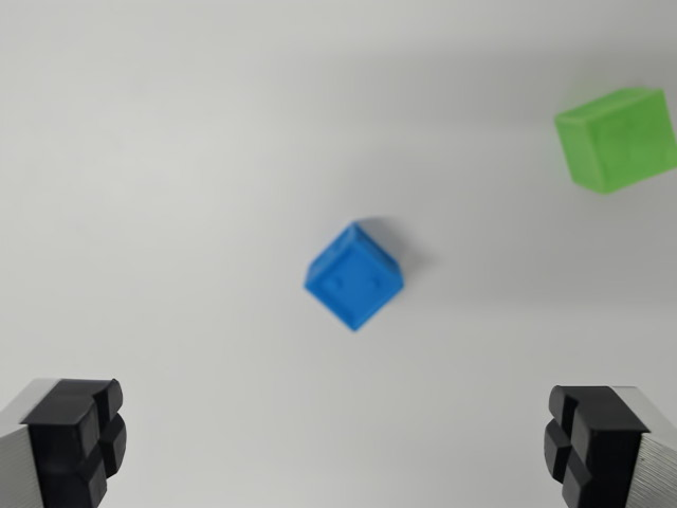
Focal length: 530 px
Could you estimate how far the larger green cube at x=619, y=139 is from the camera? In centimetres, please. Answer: 35.6 centimetres
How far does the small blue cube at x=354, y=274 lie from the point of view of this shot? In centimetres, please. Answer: 38.7 centimetres
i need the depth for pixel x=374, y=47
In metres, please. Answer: 0.393 metres
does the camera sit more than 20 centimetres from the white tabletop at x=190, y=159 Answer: Yes
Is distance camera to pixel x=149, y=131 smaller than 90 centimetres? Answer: Yes
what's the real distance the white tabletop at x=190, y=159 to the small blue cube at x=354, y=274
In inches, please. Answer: 6.2 inches
